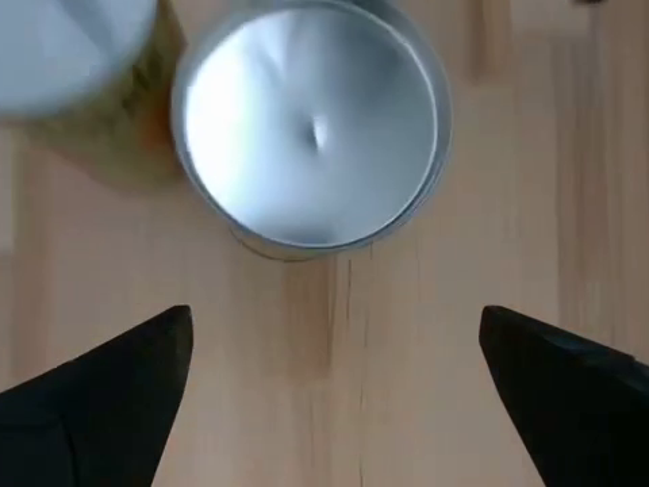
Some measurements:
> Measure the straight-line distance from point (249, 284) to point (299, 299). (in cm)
2.4 cm.
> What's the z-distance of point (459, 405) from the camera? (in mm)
207 mm.
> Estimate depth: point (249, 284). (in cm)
19.7 cm.
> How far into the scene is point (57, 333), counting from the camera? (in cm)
18.6 cm.
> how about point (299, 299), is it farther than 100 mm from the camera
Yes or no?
Yes.
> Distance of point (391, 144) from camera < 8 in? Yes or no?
Yes.
